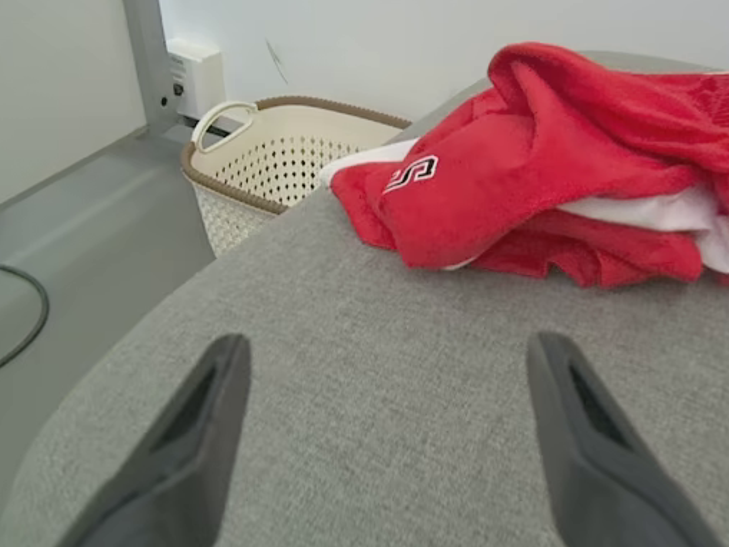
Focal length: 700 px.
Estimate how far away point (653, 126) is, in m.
0.24
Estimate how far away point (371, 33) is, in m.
0.76
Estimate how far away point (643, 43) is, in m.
0.62
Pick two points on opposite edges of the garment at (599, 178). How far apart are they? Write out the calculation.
True span ≈ 7.6 cm
Edge pixels: (589, 285), (610, 70)
Span in the image = √((610 − 589)² + (285 − 70)²) = 216 px
